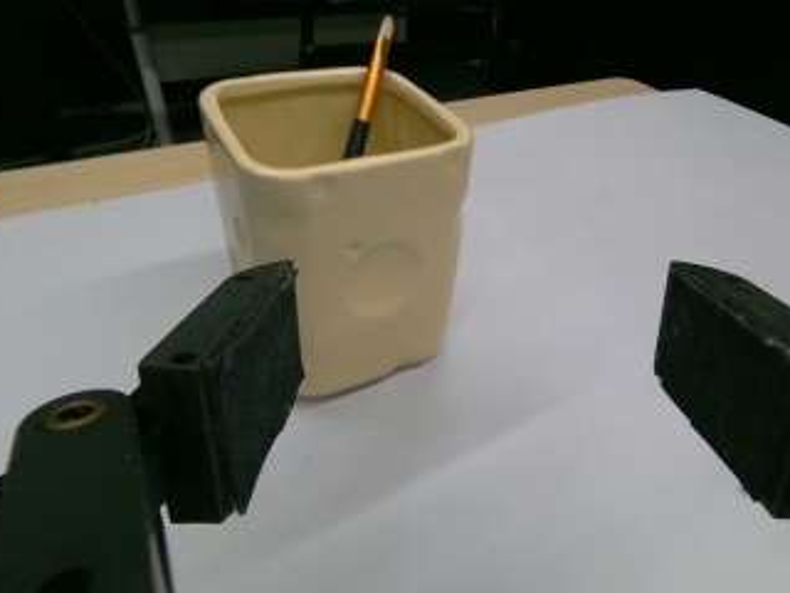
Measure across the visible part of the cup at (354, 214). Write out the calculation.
True size ≈ 12.9 cm
Endpoints: (325, 70), (386, 373)
Size in the image = √((386 - 325)² + (373 - 70)²) = 309 px
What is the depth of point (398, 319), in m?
0.216
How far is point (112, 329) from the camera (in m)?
0.250
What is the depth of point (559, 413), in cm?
23.6
